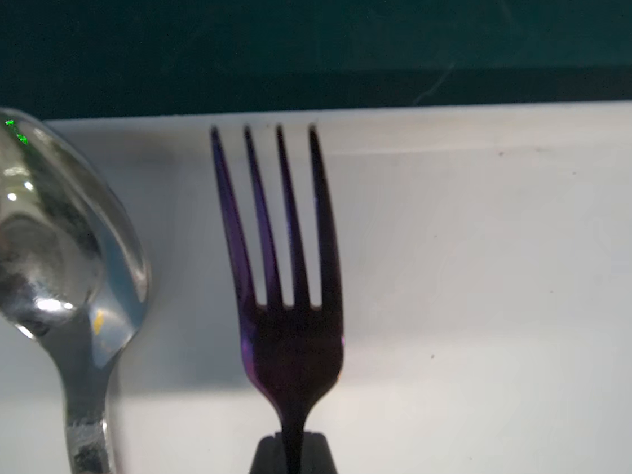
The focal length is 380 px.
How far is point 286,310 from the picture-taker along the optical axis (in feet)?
0.311

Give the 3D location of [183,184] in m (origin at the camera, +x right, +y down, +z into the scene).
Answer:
(-0.036, -0.013, 0.099)

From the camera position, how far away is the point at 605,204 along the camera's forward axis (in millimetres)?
117

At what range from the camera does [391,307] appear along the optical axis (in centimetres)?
12.0

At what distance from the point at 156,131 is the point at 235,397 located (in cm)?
8.0

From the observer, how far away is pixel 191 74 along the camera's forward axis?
9.3 cm

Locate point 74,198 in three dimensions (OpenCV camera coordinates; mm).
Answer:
(-54, -8, 82)

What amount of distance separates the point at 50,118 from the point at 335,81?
7.4 centimetres

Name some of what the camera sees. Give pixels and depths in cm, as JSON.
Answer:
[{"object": "spoon", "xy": [38, 222], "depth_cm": 8.0}, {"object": "purple fork", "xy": [292, 345], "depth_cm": 8.8}]

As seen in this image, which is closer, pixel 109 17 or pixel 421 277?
pixel 109 17

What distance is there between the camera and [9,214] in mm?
78

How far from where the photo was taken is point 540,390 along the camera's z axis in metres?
0.138

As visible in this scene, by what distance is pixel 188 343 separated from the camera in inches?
4.54

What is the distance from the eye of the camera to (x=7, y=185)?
7.6 centimetres

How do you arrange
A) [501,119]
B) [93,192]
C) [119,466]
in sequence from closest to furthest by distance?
1. [93,192]
2. [501,119]
3. [119,466]

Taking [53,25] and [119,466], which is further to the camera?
[119,466]

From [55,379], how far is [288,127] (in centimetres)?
9.8

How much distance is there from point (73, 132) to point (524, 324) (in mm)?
144
